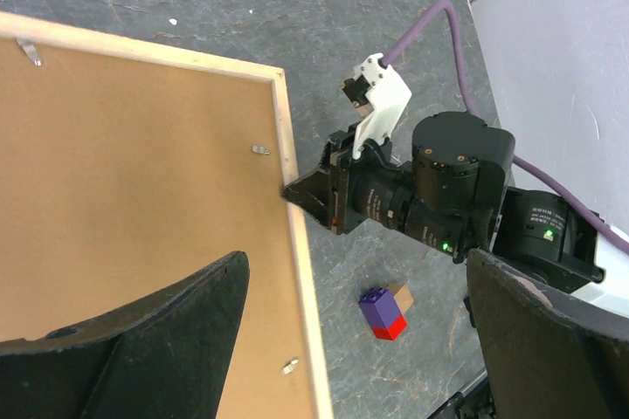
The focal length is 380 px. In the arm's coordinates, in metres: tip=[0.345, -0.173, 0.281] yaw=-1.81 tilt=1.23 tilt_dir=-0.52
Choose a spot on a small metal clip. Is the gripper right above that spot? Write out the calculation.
Small metal clip: at (29, 48)
Going straight down, the gripper lands at: (179, 286)
Offset right in the picture ~ -0.135 m
Offset up in the picture ~ 0.184 m
Picture right, in the arm's axes = (cos(yaw), sin(yaw)) = (cos(-1.81), sin(-1.81)) = (-0.237, -0.972)
Picture up, in the arm's axes = (-sin(yaw), cos(yaw)) = (0.972, -0.237)
Move = offset right * picture right + offset up * picture up = -0.135 * (-0.237, -0.972) + 0.184 * (0.972, -0.237) = (0.211, 0.088) m
Goal = tip + move = (0.345, -0.173) + (0.211, 0.088) = (0.556, -0.085) m
Distance to move = sqrt(0.211**2 + 0.088**2) = 0.229 m
Lined up (within 0.02 m)? 0.229 >= 0.02, so no
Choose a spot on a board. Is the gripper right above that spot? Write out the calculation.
Board: at (132, 189)
Going straight down, the gripper lands at: (179, 286)
Offset right in the picture ~ -0.050 m
Offset up in the picture ~ 0.083 m
Picture right, in the arm's axes = (cos(yaw), sin(yaw)) = (cos(-1.81), sin(-1.81)) = (-0.237, -0.972)
Picture up, in the arm's axes = (-sin(yaw), cos(yaw)) = (0.972, -0.237)
Move = offset right * picture right + offset up * picture up = -0.050 * (-0.237, -0.972) + 0.083 * (0.972, -0.237) = (0.093, 0.029) m
Goal = tip + move = (0.345, -0.173) + (0.093, 0.029) = (0.438, -0.144) m
Distance to move = sqrt(0.093**2 + 0.029**2) = 0.097 m
Lined up (within 0.02 m)? 0.097 >= 0.02, so no
